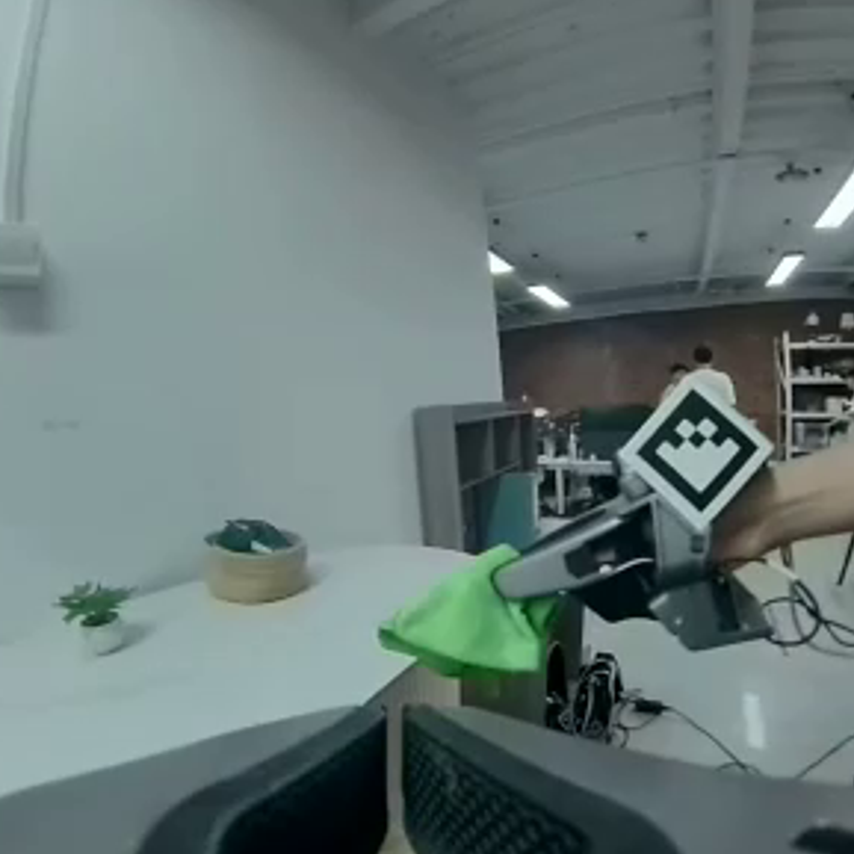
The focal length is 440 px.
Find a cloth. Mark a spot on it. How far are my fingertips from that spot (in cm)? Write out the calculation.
Where the fingertips would meet: at (413, 683), depth ≈ 11.0 cm
Cloth: at (465, 613), depth ≈ 31.4 cm
Forward = object depth - fingertip depth = 31.4 - 11.0 = 20.4 cm
Right of the fingertips ≈ 5.2 cm
Down from the fingertips ≈ 4.4 cm
Straight-line distance = sqrt(forward^2 + right^2 + down^2) = sqrt(20.4^2 + 5.2^2 + 4.4^2) = 21.5 cm
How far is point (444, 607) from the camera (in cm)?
32.1
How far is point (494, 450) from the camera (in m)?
1.677
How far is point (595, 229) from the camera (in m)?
3.413
